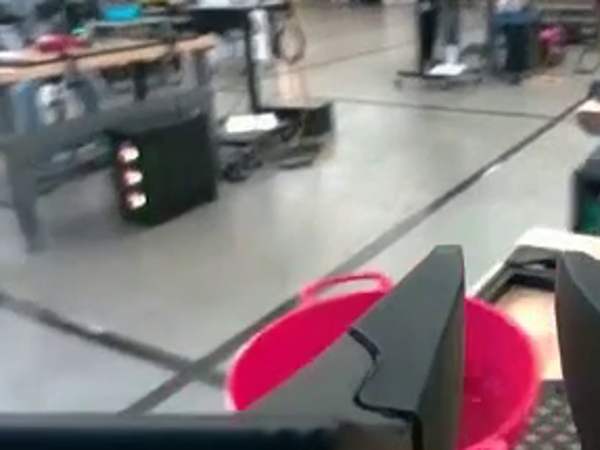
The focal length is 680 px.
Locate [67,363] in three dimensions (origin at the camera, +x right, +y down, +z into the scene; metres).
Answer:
(-0.774, 0.469, 2.607)

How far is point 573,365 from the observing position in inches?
3.46

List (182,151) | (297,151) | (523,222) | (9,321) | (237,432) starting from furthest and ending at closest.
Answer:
(297,151), (182,151), (523,222), (9,321), (237,432)

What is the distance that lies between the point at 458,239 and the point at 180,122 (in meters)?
1.629

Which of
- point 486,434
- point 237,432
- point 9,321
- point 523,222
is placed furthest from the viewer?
point 523,222

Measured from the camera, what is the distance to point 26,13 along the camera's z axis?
394.2cm

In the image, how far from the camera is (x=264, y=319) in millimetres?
2701

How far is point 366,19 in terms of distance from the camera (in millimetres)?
6524

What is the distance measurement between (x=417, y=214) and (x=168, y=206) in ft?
4.361

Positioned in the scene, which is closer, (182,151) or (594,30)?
(182,151)

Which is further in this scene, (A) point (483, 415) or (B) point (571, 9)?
(B) point (571, 9)

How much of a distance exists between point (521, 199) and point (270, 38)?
9.278 ft

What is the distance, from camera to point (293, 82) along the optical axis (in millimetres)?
5892

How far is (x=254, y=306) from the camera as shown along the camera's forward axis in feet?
9.257

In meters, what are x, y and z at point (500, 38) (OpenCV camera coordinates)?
(1.876, -1.755, 6.065)

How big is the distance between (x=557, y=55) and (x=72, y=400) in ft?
16.882

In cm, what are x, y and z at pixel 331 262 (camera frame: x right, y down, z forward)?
(15.4, 16.6, 311.4)

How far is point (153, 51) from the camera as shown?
378.8cm

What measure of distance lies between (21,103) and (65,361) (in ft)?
5.315

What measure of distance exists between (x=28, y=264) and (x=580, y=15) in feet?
15.647

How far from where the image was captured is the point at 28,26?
3.944m

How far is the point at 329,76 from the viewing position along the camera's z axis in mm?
6425

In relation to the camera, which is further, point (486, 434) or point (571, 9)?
point (571, 9)
